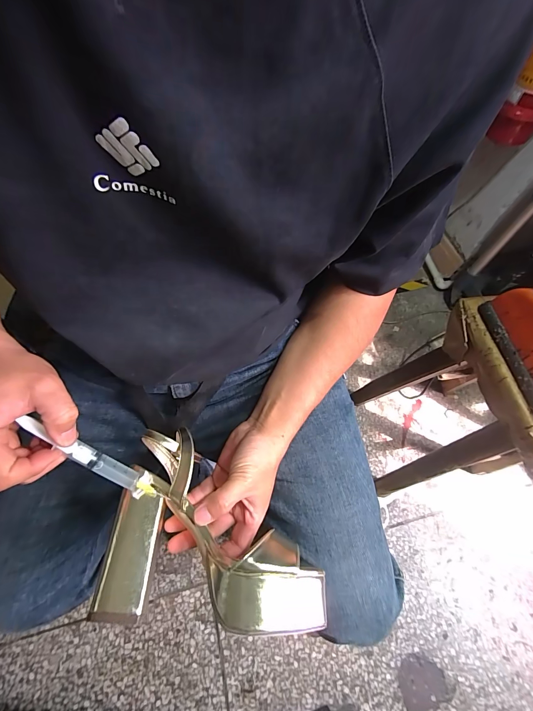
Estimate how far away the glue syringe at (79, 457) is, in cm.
29.2
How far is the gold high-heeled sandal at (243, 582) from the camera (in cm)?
31.9
